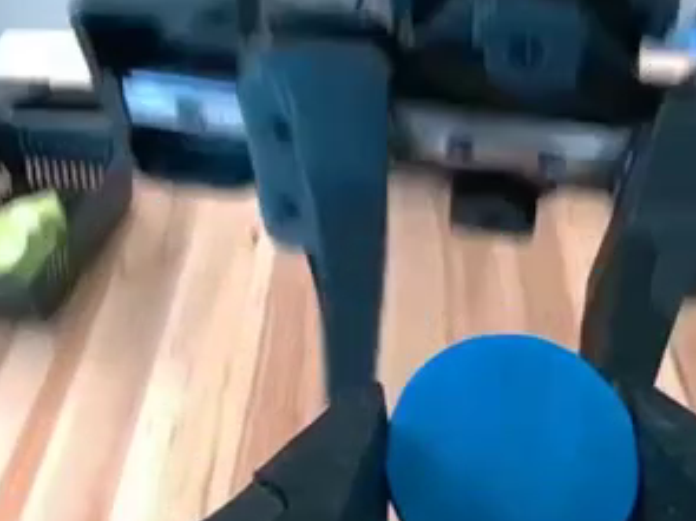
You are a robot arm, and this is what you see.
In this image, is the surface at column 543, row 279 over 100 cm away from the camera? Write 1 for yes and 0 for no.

0

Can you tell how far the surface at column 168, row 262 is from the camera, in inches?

From the viewpoint of this photo, the surface at column 168, row 262 is 20.9 in away.

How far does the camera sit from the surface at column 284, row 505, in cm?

The estimated depth of the surface at column 284, row 505 from the camera is 6.9 cm.

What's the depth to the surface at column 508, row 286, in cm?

The surface at column 508, row 286 appears at a camera distance of 50.4 cm.

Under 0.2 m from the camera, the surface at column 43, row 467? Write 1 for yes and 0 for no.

0

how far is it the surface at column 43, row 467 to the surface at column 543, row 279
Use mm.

The straight-line distance between the surface at column 43, row 467 and the surface at column 543, row 279 is 321 mm.

